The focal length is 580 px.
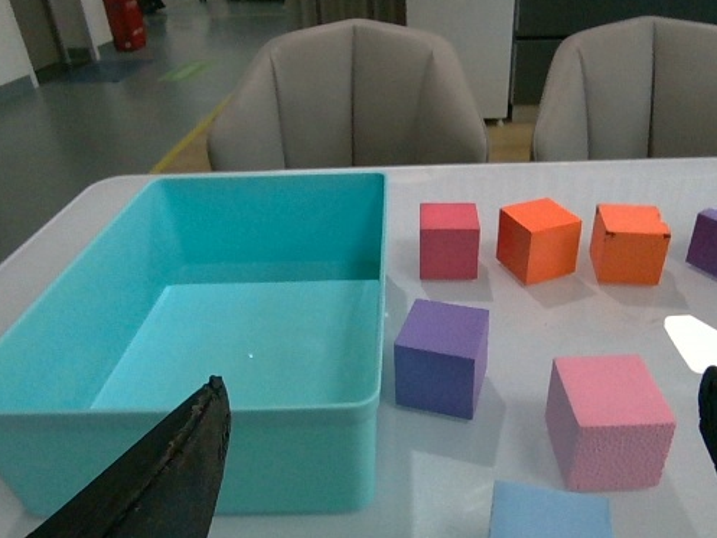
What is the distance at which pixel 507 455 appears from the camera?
0.40 m

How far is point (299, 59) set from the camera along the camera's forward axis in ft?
3.38

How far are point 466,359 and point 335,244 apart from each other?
0.26 m

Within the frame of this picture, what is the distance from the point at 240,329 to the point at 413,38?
69.5 centimetres

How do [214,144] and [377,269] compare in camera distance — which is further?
[214,144]

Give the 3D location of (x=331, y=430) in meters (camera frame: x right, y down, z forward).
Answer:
(-0.014, 0.087, 0.315)

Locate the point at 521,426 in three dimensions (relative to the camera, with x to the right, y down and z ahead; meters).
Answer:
(0.120, 0.116, 0.419)

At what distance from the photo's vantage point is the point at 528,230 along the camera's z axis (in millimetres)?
541

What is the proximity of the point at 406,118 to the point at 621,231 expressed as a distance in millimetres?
561

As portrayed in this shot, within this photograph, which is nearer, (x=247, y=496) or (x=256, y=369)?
(x=247, y=496)

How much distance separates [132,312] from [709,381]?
0.51m

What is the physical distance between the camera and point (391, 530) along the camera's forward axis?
35.8cm

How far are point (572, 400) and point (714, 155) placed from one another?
0.87m

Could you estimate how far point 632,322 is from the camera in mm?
513

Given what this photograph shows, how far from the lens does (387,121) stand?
3.384 ft

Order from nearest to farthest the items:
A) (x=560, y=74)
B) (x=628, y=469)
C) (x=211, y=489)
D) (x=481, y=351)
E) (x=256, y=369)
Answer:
(x=211, y=489), (x=628, y=469), (x=481, y=351), (x=256, y=369), (x=560, y=74)

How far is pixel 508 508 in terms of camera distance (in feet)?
0.96

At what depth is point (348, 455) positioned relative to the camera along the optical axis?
32.9 centimetres

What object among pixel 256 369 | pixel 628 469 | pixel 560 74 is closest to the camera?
pixel 628 469

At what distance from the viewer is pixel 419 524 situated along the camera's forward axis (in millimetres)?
359

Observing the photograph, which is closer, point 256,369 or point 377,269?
point 256,369

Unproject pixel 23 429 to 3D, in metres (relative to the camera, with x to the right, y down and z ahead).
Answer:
(-0.180, 0.086, 0.323)

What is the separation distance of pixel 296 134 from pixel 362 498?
815 millimetres
